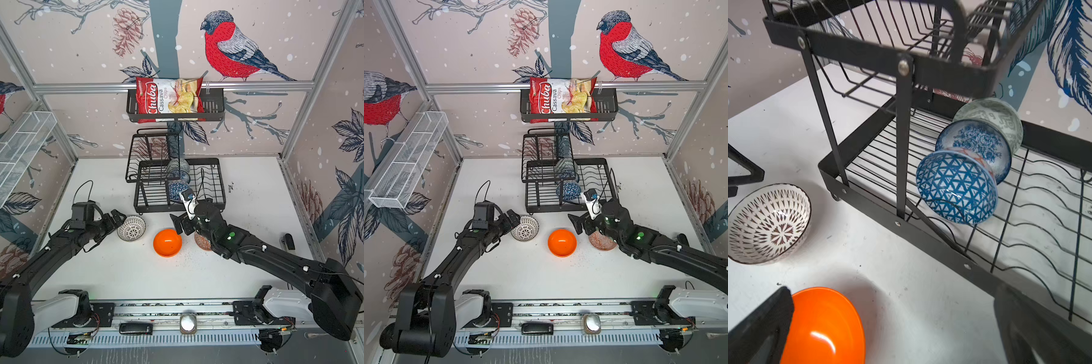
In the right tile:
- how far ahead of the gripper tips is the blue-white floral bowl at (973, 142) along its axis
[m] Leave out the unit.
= 0.251
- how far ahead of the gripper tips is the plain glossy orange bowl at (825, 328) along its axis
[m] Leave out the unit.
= 0.078
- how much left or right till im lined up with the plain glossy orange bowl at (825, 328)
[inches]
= 3.1 left
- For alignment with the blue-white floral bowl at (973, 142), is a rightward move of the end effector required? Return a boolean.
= true
